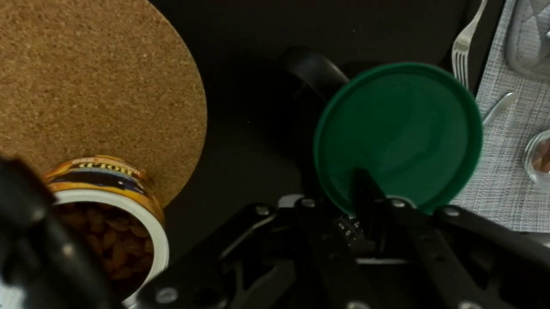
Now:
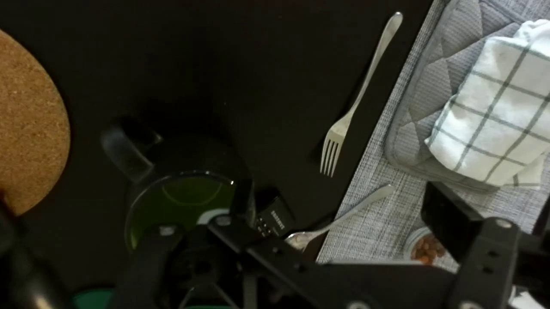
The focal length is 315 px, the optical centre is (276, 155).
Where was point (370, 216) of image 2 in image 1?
[493, 132]
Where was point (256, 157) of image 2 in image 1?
hidden
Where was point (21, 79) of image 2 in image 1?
[149, 38]
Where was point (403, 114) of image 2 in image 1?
[525, 8]
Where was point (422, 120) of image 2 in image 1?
[542, 11]
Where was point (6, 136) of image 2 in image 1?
[142, 113]
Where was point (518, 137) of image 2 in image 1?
out of view
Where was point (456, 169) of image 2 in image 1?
out of view
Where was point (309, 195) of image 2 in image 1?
hidden
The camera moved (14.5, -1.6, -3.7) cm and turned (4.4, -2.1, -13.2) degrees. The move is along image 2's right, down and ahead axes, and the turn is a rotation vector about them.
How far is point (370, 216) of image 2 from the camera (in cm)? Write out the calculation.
Same point in image 1: (493, 132)
Lens distortion: small
Corrected for the turn = (493, 132) rotated by (-4.4, 2.1, 13.2) degrees = (508, 209)
Shift in x = 508 - 370 = 138 px
Pixels from centre = 508 - 276 = 232 px
Depth = (focal length * move right - pixels from centre * move ahead) / shift = (315 * 14.5 - 232 * (-3.7)) / 138 = (4567.5 - (-858.4)) / 138 = 5425.9 / 138 = 39.3 cm
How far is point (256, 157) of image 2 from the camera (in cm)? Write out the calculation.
Same point in image 1: hidden, so can't triangulate
Depth by eye: about 33.2 cm
